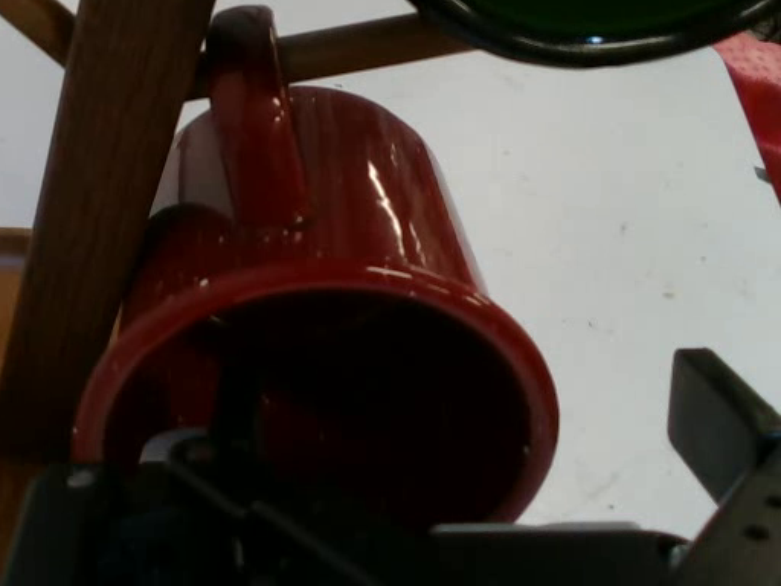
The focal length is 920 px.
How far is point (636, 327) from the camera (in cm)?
41.5
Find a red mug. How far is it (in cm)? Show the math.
Position in the image: (304, 234)
Edges: (150, 227), (543, 363)
Apparent size = √((543 − 150)² + (363 − 227)²) = 416 px
Physical size ≈ 9.0 cm
Depth = focal length × physical size / apparent size = 920 × 9.0 / 416 = 19.9 cm
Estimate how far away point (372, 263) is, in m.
0.176
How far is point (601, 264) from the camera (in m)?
0.444
